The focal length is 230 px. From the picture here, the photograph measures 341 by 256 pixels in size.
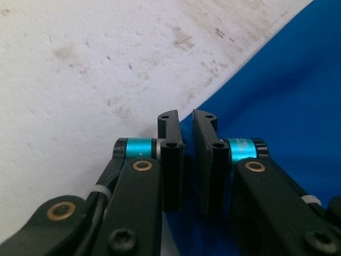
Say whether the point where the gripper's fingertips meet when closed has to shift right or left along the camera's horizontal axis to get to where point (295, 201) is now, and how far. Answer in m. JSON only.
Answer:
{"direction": "right", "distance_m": 0.025}

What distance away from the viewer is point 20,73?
4.75 inches

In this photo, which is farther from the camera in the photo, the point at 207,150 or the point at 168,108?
the point at 168,108

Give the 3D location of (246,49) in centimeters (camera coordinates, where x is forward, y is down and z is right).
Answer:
(16.7, -5.6, 5.5)

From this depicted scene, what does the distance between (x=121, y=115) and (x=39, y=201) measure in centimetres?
5.4

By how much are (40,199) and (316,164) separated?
12.9 cm

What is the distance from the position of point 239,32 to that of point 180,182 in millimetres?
137

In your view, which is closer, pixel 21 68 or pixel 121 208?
pixel 121 208

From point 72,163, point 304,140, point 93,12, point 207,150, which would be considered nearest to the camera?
point 207,150

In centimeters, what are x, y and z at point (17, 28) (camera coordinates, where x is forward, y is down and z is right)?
(13.4, -5.9, -9.1)

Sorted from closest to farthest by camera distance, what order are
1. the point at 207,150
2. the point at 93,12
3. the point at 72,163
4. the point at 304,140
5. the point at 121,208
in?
1. the point at 121,208
2. the point at 207,150
3. the point at 72,163
4. the point at 304,140
5. the point at 93,12

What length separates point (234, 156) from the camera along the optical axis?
8.3cm

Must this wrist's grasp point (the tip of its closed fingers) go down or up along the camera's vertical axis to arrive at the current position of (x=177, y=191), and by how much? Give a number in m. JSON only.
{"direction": "down", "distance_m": 0.021}

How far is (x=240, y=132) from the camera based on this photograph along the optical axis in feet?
0.414

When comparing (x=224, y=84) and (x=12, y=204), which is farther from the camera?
(x=224, y=84)

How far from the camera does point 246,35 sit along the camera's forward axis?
0.572 feet

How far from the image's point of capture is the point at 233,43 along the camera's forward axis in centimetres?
16.7

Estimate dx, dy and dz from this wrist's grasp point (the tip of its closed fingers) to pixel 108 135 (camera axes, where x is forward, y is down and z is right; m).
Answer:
(0.003, 0.002, -0.038)

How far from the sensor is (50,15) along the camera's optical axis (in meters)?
0.144

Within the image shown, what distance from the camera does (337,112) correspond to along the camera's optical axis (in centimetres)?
14.6

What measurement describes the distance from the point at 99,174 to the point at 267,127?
0.093 m

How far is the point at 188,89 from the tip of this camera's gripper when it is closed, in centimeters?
3.7

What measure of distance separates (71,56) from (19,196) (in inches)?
3.13

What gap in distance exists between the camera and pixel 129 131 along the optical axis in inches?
4.65

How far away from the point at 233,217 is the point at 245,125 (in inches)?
2.56

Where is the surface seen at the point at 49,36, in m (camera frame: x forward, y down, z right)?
(0.136, -0.054, -0.072)

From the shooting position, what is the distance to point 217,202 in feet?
0.279
